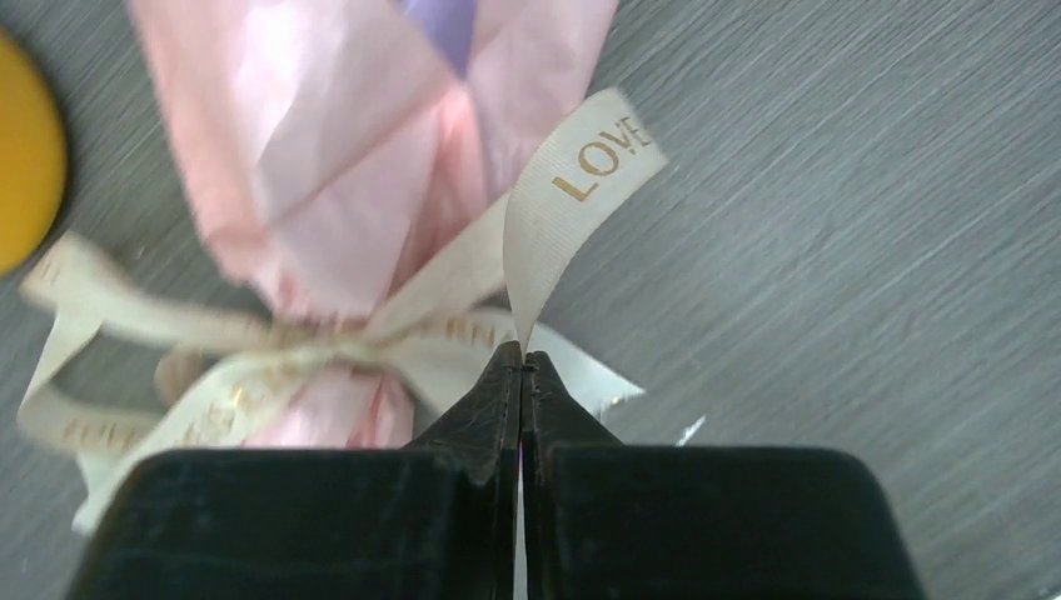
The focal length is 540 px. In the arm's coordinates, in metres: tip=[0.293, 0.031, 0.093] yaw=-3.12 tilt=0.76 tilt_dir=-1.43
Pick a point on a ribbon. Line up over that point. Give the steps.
Ribbon: at (429, 338)
Going straight down, the gripper lands at: (549, 316)
Gap right in the image ≈ -0.035 m
Gap up in the image ≈ 0.000 m
Image right, in the arm's axes = (cos(yaw), sin(yaw)) = (cos(-3.12), sin(-3.12)) = (-1.000, -0.022)
Image up, in the arm's axes = (-sin(yaw), cos(yaw)) = (0.022, -1.000)
Move = gap right · image right + gap up · image up = -0.035 · (-1.000, -0.022) + 0.000 · (0.022, -1.000) = (0.035, 0.001) m
Goal = tip + move = (0.293, 0.031) + (0.035, 0.001) = (0.328, 0.032) m
Length of the move = √(0.035² + 0.001²) = 0.035 m
Lined up before moving (within 0.02 m)? 0.035 ≥ 0.02, so no
